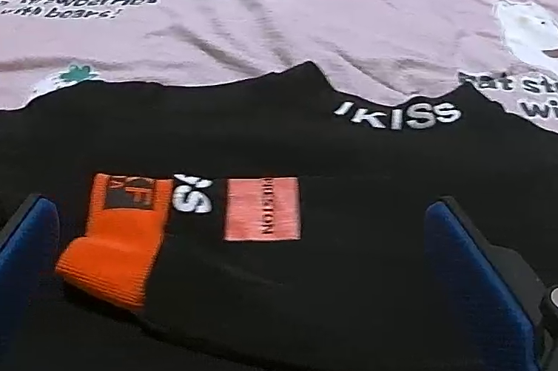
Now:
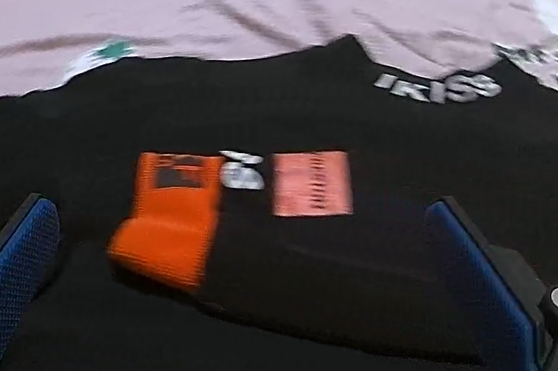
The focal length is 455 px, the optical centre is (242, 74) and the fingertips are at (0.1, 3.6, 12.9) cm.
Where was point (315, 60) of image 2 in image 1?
[273, 87]
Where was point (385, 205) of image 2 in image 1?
[337, 231]
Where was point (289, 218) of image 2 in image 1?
[237, 242]
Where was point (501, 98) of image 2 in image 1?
[463, 125]
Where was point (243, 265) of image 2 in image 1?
[188, 288]
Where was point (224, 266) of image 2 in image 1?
[169, 288]
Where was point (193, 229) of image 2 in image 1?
[140, 250]
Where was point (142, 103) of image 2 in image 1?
[99, 126]
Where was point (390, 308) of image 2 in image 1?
[336, 335]
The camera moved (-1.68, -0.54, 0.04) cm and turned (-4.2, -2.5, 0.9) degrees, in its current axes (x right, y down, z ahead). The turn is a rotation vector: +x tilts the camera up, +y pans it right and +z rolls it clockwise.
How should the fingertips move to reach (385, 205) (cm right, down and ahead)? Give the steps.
Match in image 1: (337, 231)
Lens distortion: too large to triangulate
Estimated depth ≈ 23.9 cm
Right of the camera ≈ 8.0 cm
Down from the camera ≈ 7.4 cm
From the fingertips = (right, down, depth) - fingertips = (8.0, 7.4, 23.9) - (0.1, 3.6, 12.9) = (7.9, 3.8, 11.0) cm
If I closed now, would that point be between the fingertips? no
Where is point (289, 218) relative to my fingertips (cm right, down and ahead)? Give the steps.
Match in image 1: (237, 242)
Lens distortion: too large to triangulate
Estimated depth ≈ 24.2 cm
Right of the camera ≈ 2.6 cm
Down from the camera ≈ 8.0 cm
From the fingertips = (right, down, depth) - fingertips = (2.6, 8.0, 24.2) - (0.1, 3.6, 12.9) = (2.5, 4.4, 11.3) cm
If I closed now, would that point be between the fingertips? no
